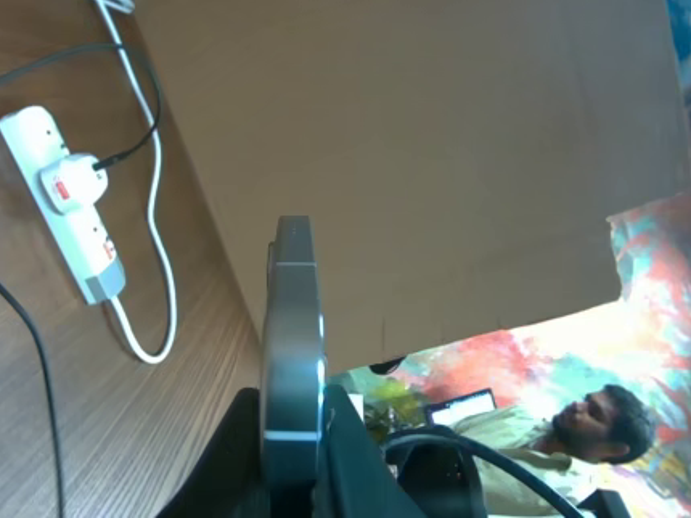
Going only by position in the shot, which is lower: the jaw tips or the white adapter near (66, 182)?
the jaw tips
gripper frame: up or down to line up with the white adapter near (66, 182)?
down
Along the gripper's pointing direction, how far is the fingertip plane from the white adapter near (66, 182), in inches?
14.7in
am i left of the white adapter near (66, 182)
no
